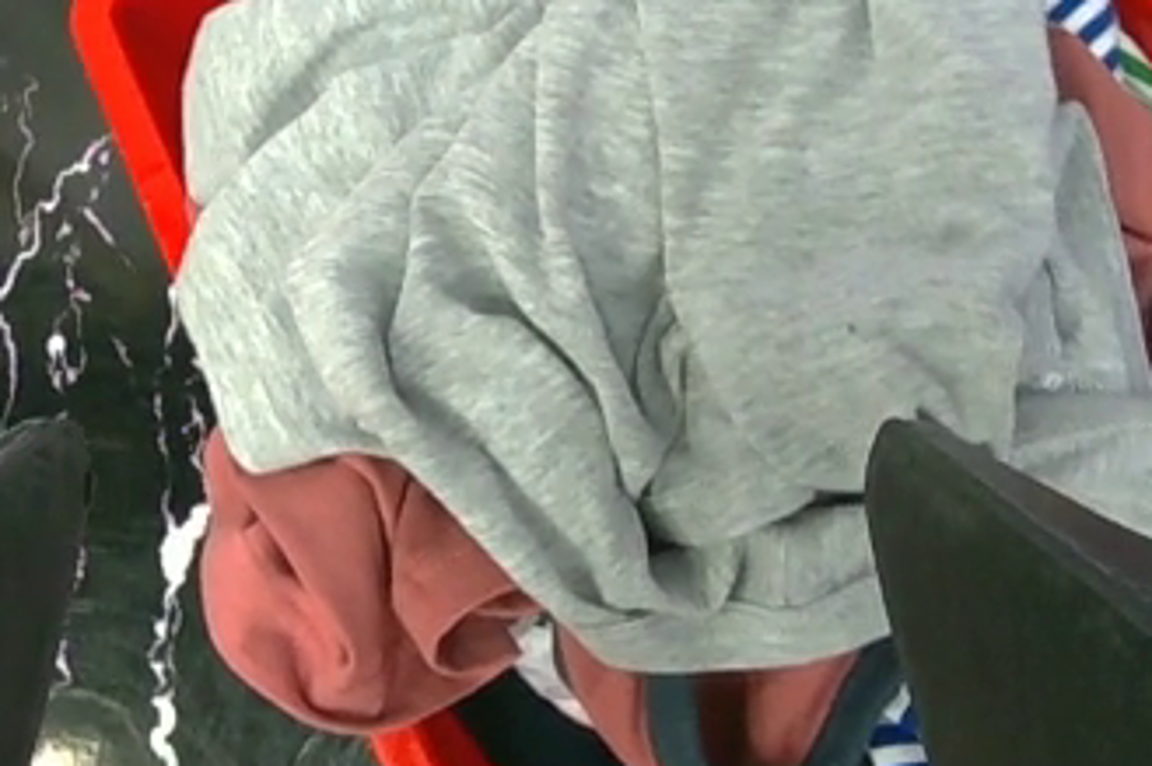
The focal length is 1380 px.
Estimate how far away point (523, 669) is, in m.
0.39
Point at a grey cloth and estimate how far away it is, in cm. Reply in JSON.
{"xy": [604, 232], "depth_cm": 29.6}
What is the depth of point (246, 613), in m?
0.33
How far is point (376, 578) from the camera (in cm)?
33.0
